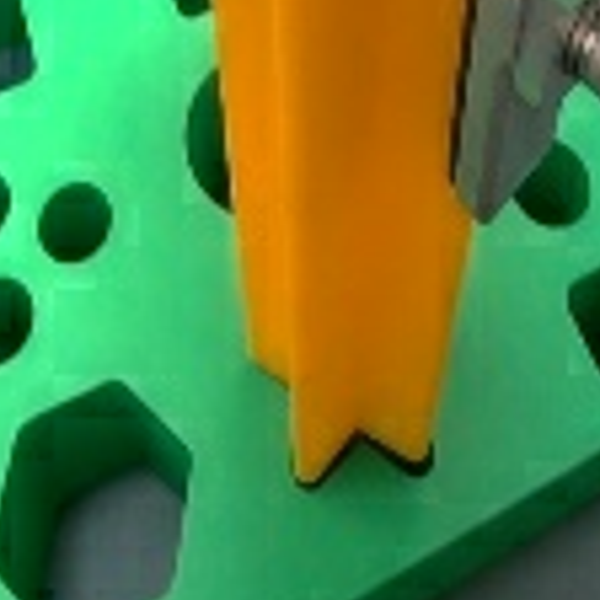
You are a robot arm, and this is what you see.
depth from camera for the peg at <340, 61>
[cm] 13.0 cm
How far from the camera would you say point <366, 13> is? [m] 0.128 m
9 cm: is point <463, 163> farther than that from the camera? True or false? true
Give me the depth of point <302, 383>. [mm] 186 mm
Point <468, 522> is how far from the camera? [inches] 8.7 in
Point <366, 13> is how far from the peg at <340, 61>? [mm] 7 mm
